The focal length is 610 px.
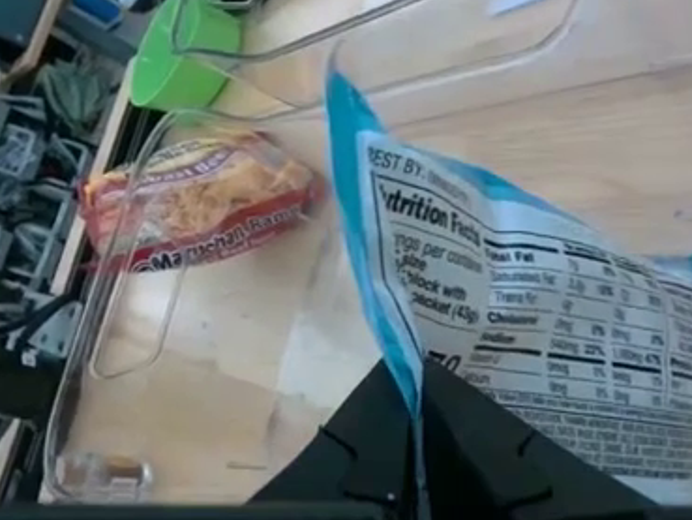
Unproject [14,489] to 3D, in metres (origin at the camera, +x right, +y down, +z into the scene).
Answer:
(-0.280, 0.193, 0.501)

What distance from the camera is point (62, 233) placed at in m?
2.031

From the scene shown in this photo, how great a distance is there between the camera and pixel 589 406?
120 mm

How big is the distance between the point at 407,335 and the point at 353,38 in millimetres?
328

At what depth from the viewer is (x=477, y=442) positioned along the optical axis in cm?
7.1

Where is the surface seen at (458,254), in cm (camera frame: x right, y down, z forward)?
(2.1, -0.1, 11.2)

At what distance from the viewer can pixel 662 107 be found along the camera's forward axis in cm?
22.0

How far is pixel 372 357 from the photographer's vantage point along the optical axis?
285 millimetres

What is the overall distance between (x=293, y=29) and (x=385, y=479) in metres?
0.440

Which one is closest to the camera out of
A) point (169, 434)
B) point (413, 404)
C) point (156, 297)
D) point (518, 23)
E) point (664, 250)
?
point (413, 404)

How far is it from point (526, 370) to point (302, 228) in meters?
0.257

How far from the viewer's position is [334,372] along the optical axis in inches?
11.82

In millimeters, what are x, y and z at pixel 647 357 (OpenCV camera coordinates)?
(65, 21, 129)

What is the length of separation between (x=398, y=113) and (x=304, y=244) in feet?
0.299

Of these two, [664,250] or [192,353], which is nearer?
[664,250]

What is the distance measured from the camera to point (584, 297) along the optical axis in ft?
0.409

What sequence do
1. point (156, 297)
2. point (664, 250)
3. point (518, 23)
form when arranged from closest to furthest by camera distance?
1. point (664, 250)
2. point (518, 23)
3. point (156, 297)

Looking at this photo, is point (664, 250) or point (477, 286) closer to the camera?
point (477, 286)

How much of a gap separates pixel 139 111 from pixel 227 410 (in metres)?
0.373

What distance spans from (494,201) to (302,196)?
0.779 ft

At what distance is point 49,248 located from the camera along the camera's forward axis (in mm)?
1999

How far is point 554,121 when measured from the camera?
0.254 m

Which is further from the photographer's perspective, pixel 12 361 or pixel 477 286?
pixel 12 361
